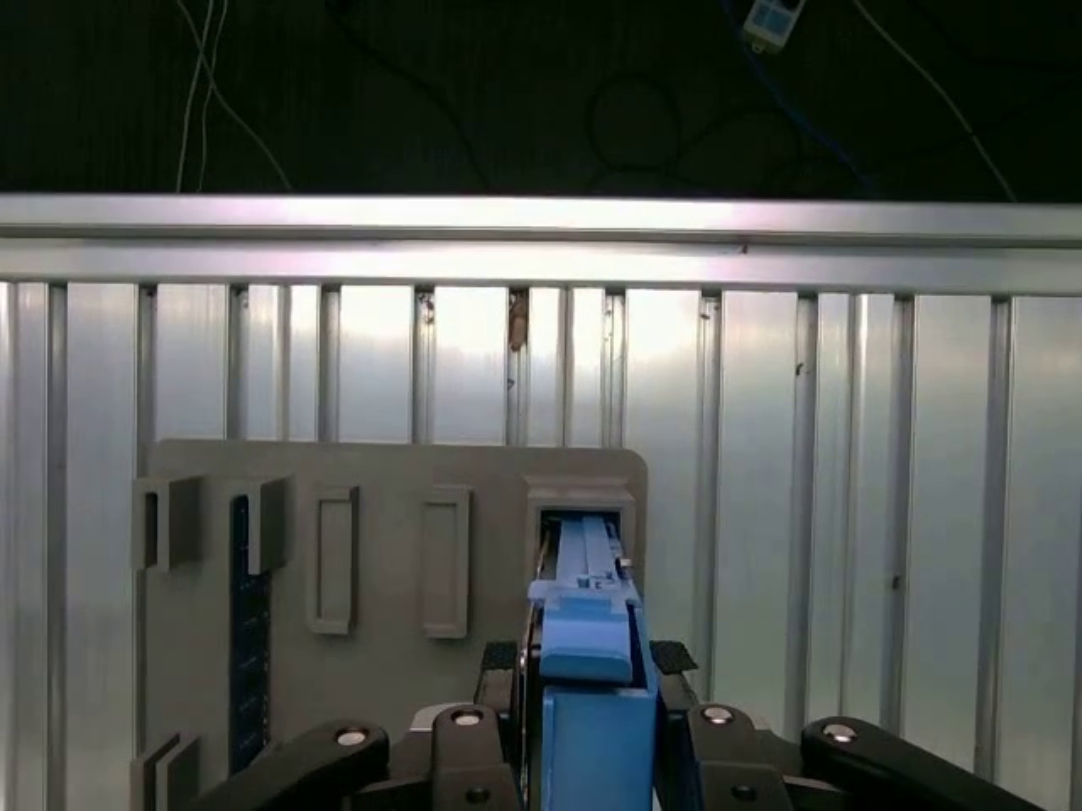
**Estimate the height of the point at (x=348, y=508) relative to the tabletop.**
Relative to the tabletop, the height of the point at (x=348, y=508) is 0.016m.

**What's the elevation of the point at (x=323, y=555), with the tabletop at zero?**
The point at (x=323, y=555) is 0.016m above the tabletop.

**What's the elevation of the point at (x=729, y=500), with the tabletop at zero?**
Measured up from the tabletop, the point at (x=729, y=500) is at 0.000m.

